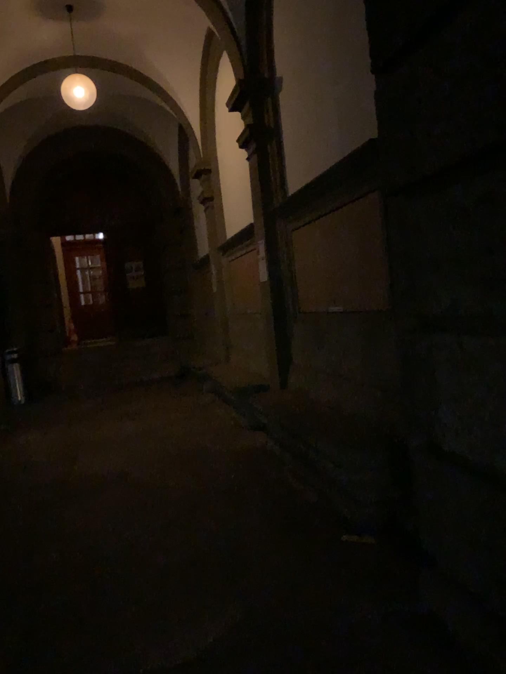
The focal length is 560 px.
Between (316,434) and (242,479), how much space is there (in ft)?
2.43

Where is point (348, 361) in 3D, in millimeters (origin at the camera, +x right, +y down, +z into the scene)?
(720, 233, 4223)

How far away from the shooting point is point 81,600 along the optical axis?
281 cm

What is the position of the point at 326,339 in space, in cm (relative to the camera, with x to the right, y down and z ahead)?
(61, 8, 455)

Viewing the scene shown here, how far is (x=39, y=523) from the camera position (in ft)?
12.8

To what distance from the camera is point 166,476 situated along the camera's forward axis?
4.70m

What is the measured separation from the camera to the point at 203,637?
2398mm

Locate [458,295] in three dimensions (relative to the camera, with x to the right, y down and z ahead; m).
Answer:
(0.72, -0.12, 1.96)

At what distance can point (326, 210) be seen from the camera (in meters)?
4.35

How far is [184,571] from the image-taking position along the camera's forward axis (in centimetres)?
300

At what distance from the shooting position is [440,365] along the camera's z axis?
83.8 inches

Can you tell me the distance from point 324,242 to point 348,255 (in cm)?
43

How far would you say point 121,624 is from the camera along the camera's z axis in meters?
2.56

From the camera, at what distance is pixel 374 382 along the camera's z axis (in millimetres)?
3727
